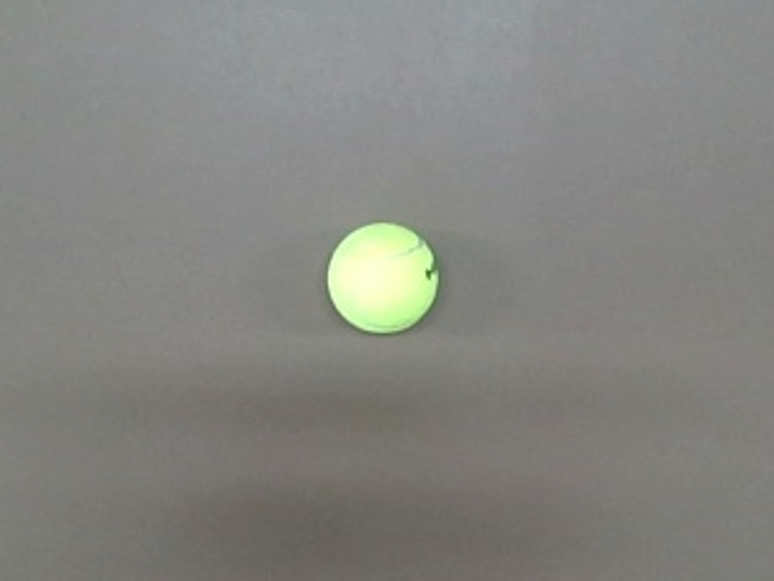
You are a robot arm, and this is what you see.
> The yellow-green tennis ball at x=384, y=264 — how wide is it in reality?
~61 millimetres
